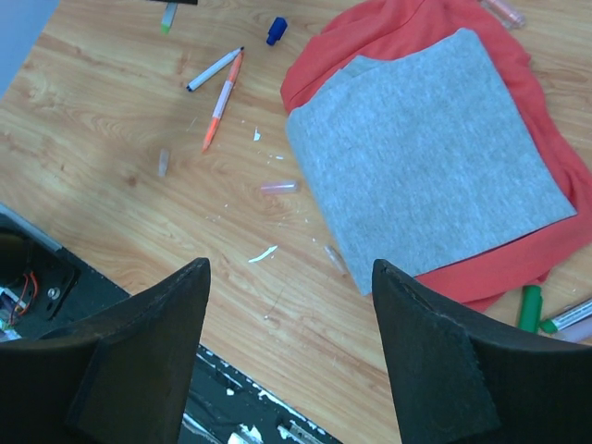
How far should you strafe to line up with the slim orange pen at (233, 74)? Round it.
7 cm left
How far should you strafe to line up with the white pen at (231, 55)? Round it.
7 cm left
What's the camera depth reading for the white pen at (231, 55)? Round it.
44 cm
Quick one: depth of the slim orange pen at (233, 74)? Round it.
44 cm
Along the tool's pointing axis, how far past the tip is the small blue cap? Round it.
37 cm
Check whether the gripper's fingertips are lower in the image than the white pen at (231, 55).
yes
